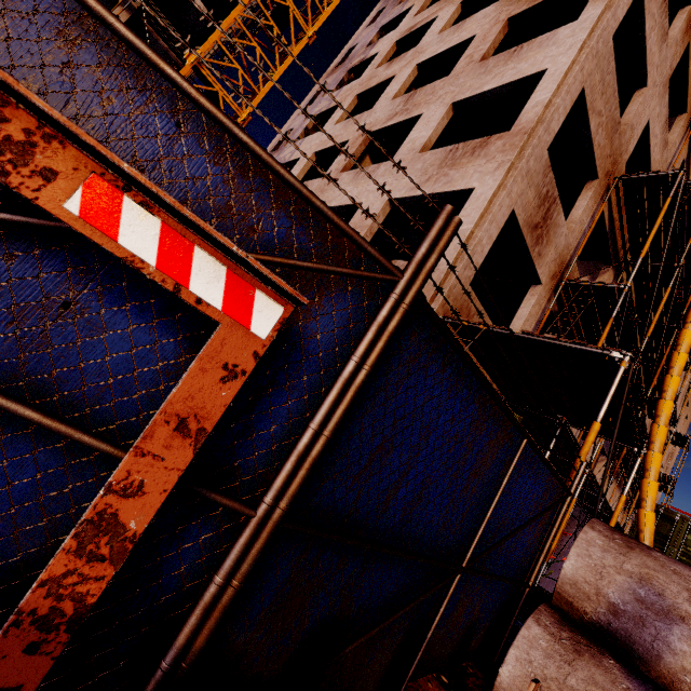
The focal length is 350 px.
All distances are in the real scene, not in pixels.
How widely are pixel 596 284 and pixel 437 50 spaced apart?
11.7 metres

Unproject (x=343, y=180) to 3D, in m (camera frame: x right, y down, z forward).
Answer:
(-0.06, -6.13, 12.87)

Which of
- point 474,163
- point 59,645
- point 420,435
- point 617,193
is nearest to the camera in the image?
point 59,645

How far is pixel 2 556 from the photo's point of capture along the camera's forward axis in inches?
43.0

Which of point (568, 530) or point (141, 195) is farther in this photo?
point (568, 530)

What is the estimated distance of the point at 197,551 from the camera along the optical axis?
4.32 feet

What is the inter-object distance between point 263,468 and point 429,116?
1317 centimetres

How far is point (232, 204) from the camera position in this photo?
128cm

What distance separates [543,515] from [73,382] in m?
4.36

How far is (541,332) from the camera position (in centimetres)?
1292

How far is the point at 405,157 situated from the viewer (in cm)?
1089

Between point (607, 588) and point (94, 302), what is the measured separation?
4.78 metres

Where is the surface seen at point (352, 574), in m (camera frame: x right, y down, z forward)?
(0.04, 1.23, 1.85)

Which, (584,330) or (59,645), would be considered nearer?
(59,645)

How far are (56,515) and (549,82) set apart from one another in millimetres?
11642

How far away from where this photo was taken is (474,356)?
25.3 ft

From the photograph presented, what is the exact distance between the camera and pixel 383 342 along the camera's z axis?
4.87 ft

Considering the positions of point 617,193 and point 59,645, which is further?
point 617,193

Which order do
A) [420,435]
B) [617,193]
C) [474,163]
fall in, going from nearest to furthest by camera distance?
1. [420,435]
2. [474,163]
3. [617,193]

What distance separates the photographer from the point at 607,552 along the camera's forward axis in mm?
3574

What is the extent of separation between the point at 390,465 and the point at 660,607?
3396 millimetres

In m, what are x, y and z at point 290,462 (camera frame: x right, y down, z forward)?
(-0.21, 0.45, 1.34)

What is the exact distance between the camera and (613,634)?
10.7 ft
